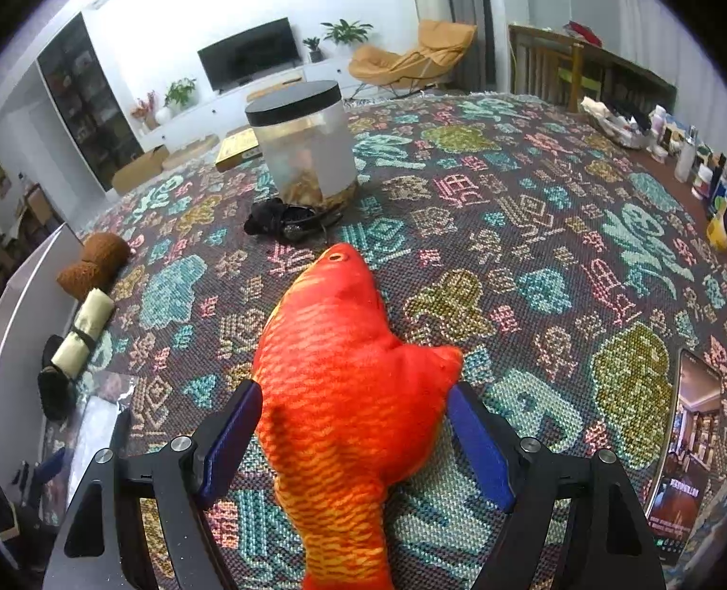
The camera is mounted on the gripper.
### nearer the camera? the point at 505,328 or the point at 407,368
The point at 407,368 is nearer the lens.

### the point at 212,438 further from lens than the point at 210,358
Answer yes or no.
No.

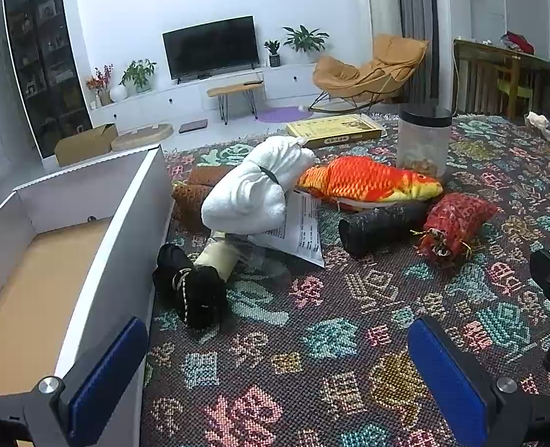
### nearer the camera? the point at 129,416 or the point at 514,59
The point at 129,416 is nearer the lens.

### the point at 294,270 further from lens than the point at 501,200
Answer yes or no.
No.

